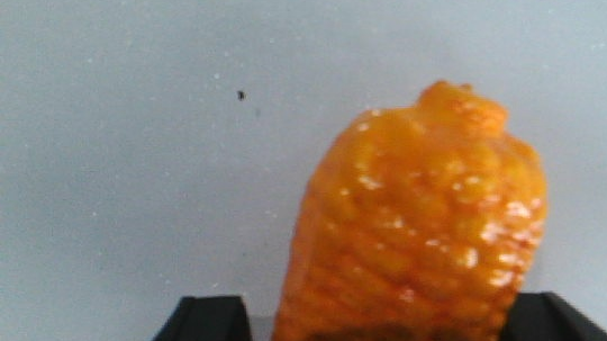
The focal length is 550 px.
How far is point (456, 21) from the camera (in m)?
0.12
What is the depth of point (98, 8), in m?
0.13
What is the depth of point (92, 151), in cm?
13.2
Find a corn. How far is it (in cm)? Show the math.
Position in the image: (418, 231)
Edges: (290, 261), (508, 308)
Span in pixels = sqrt((508 - 290)^2 + (308 - 261)^2) = 223 px
Actual span: about 3.9 cm
Depth = focal length * actual span / span in pixels = 550 * 3.9 / 223 = 9.6 cm
